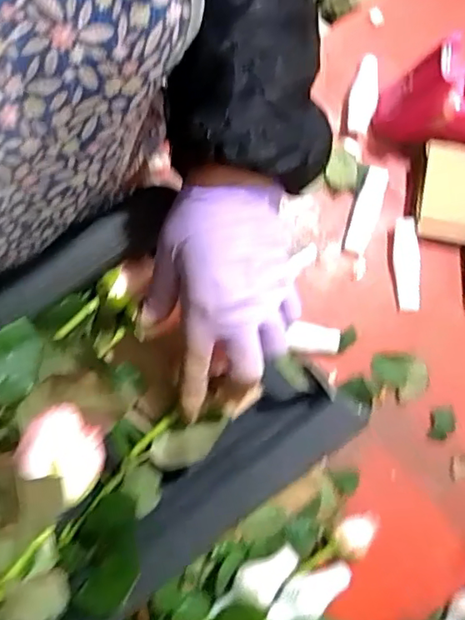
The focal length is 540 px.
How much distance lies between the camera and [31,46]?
0.210m

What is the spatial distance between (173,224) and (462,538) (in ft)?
1.400

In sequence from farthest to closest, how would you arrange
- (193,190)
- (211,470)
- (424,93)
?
1. (424,93)
2. (211,470)
3. (193,190)

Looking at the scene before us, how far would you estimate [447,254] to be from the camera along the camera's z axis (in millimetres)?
605

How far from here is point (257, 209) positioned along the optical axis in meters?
0.333

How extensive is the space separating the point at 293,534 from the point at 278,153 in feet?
1.180

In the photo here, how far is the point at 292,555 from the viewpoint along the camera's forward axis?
486mm

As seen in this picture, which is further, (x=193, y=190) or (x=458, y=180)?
(x=458, y=180)

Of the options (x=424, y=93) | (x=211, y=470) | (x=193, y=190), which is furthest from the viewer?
(x=424, y=93)

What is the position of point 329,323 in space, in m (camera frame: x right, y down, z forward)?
(0.089, 0.011, 0.560)

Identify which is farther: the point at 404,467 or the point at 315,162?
the point at 404,467

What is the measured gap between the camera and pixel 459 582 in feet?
1.804

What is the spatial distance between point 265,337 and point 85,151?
161mm

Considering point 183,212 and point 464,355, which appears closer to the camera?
point 183,212

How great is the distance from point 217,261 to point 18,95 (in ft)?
0.494

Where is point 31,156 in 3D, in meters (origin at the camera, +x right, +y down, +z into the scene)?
(-0.102, -0.078, 0.257)

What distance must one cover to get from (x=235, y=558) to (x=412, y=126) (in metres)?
0.458

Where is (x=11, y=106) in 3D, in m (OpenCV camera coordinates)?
(-0.099, -0.092, 0.226)

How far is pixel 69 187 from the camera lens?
0.310m

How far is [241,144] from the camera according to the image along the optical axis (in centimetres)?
30.8

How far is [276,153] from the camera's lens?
1.026 feet

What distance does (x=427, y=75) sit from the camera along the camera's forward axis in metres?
0.540

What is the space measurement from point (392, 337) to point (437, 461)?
0.124 m
